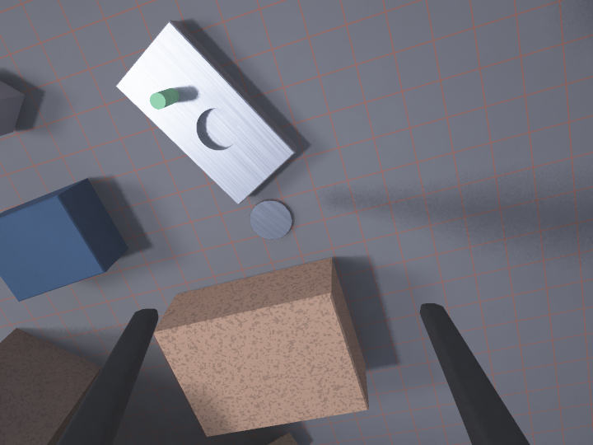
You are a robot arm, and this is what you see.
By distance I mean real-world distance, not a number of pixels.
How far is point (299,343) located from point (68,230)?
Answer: 10.9 centimetres
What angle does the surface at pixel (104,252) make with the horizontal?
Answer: 90°
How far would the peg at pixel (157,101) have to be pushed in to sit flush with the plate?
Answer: 1.5 centimetres
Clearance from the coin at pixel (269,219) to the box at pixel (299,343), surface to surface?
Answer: 1.6 centimetres
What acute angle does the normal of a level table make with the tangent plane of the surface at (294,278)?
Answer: 0°
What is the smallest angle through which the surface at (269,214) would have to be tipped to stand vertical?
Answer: 90°
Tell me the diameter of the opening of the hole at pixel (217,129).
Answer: 1.7 centimetres
